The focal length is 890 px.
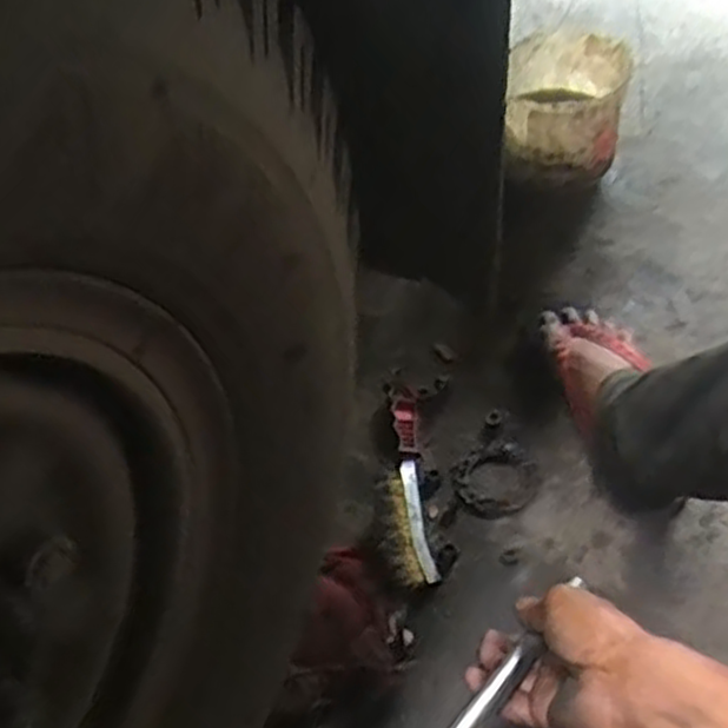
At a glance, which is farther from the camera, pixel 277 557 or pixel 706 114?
pixel 706 114

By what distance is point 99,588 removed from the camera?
1.680 ft

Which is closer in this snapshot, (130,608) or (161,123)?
(161,123)

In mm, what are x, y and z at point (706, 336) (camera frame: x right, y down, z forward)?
(351, -28, 916)

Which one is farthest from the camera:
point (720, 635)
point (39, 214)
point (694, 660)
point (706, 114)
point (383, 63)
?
point (706, 114)

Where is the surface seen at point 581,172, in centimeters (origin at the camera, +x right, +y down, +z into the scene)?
(25.5, -22.4, 105.0)

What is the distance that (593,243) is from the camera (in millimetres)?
1072

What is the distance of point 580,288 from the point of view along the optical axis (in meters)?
1.02

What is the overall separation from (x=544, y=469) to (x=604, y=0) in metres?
0.81

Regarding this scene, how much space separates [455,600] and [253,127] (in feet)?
1.86

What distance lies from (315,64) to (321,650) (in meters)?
0.51

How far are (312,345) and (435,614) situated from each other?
0.38 m

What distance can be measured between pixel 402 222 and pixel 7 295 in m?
0.38

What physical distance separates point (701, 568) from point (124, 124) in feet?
2.28

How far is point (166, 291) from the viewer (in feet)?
1.34

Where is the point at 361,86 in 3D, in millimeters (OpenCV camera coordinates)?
(-2, -185, 596)

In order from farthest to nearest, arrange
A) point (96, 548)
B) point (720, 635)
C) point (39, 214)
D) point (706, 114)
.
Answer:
point (706, 114) > point (720, 635) > point (96, 548) > point (39, 214)

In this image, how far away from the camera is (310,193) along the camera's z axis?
45.4 centimetres

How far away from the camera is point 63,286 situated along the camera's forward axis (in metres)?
0.36

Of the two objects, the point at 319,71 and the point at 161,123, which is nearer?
the point at 161,123

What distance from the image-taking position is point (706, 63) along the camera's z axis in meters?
1.22

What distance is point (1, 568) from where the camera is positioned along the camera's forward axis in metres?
0.45

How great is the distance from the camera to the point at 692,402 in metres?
0.67
